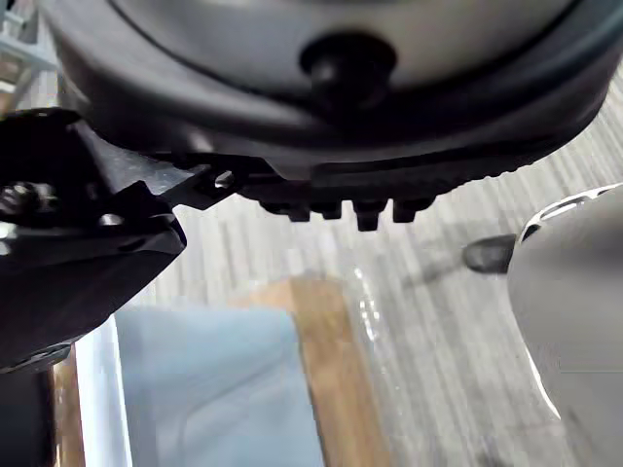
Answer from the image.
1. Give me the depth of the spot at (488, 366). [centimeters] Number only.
56.2
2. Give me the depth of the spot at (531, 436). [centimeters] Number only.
52.3
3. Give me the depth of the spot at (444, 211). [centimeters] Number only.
62.2
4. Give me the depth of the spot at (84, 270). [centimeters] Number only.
7.1
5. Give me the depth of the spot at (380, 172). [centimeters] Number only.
6.7
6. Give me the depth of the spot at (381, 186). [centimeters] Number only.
7.3
